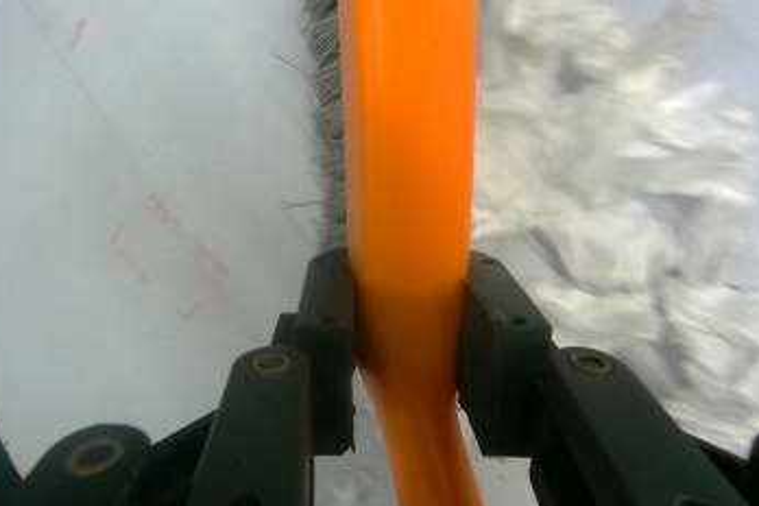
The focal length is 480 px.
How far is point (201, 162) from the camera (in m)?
0.168
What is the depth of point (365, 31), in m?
0.080
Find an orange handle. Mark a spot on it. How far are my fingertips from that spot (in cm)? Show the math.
Where the fingertips would meet: pixel (396, 288), depth ≈ 11.2 cm
Orange handle: pixel (406, 38), depth ≈ 7.9 cm
Ahead = object depth - fingertip depth = 7.9 - 11.2 = -3.3 cm
Right of the fingertips ≈ -0.1 cm
Down from the fingertips ≈ -4.4 cm
Total distance = sqrt(ahead^2 + right^2 + down^2) = sqrt((-3.3)^2 + (-0.1)^2 + (-4.4)^2) = 5.5 cm
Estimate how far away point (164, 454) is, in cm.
6.4
